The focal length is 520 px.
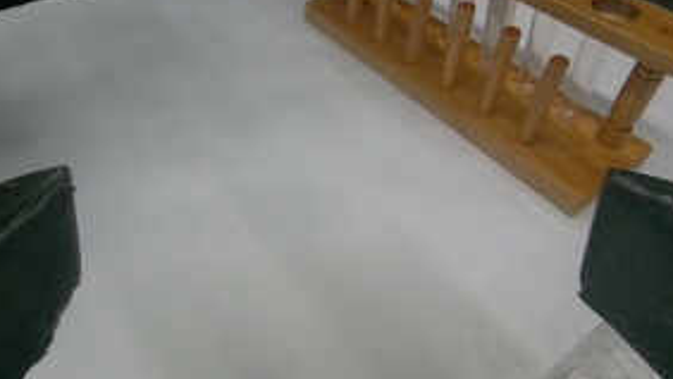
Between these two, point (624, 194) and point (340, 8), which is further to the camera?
point (340, 8)

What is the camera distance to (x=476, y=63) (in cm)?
35.4

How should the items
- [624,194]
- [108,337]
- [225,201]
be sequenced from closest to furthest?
[624,194] → [108,337] → [225,201]

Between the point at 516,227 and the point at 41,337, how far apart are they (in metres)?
0.252

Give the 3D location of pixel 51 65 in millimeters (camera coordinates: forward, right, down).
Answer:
(349, -206, -89)

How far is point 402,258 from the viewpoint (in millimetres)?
267

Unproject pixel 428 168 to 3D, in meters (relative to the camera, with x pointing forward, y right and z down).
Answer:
(0.309, 0.052, -0.013)

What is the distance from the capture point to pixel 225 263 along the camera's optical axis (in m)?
0.257

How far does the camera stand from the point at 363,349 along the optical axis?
23.5 cm

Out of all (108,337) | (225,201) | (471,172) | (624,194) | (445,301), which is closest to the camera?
(624,194)

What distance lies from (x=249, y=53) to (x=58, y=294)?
0.318 metres

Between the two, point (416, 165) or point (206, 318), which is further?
point (416, 165)

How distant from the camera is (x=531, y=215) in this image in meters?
0.292

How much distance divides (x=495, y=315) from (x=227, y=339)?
0.122 m

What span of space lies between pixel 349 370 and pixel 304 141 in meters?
0.141

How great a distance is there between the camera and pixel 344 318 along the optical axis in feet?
0.798

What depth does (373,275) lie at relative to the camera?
260 millimetres

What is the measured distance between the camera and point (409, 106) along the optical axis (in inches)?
13.52

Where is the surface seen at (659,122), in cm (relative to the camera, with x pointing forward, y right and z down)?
(34.7, 20.1, -4.3)

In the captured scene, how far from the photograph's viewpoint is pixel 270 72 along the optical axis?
0.359m

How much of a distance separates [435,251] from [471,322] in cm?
3.9

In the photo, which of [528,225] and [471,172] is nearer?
[528,225]

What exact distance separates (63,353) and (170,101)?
174 mm
